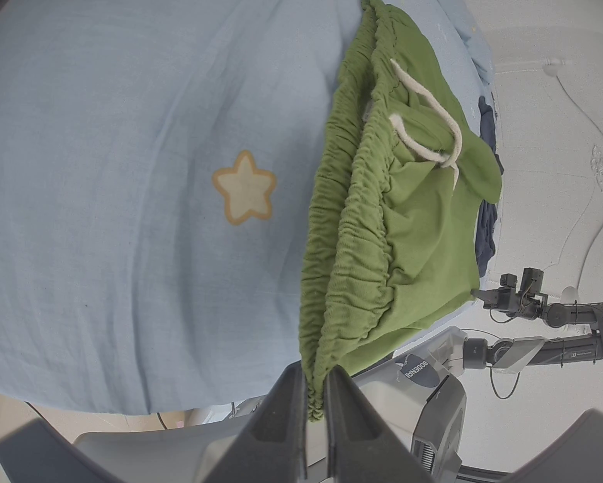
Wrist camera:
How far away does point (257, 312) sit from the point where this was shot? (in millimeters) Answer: 119 mm
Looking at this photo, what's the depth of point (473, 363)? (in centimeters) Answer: 34.5 cm
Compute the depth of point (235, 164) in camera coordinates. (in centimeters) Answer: 10.3 cm
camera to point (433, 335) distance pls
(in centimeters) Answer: 39.5 cm
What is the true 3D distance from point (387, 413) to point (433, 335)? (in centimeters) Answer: 31.6 cm
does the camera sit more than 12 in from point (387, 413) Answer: no
